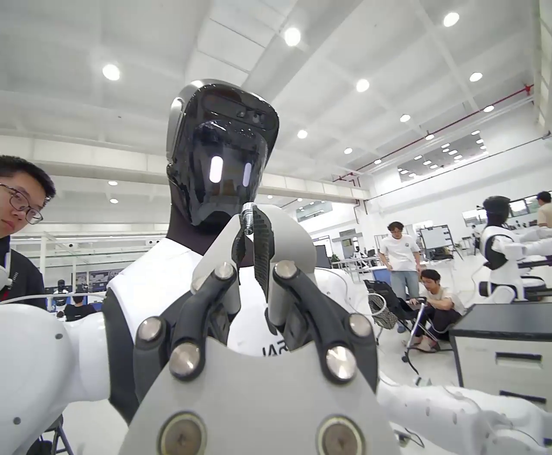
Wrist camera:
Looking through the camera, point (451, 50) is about 342.7 centimeters away.
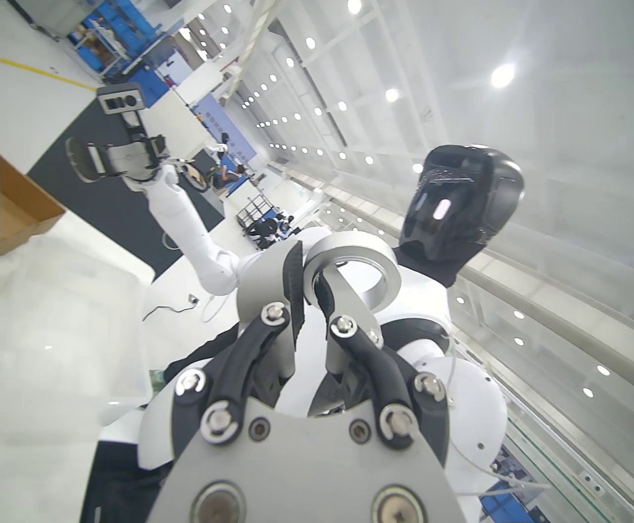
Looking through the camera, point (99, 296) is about 49.7 centimeters away.
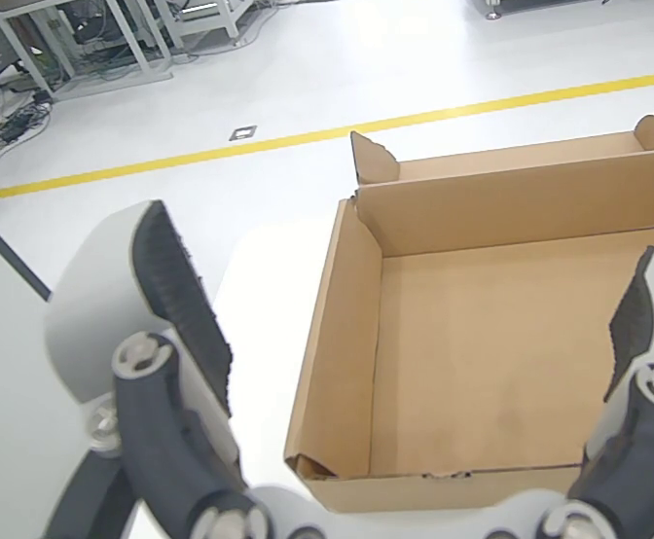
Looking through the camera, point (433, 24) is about 272.0 centimeters away.
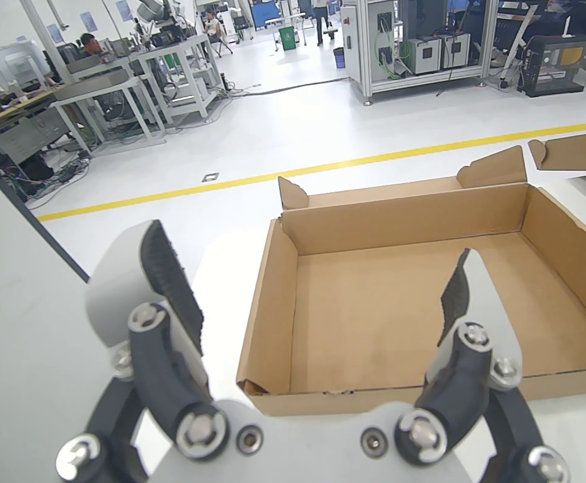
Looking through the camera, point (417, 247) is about 37.1 centimeters away.
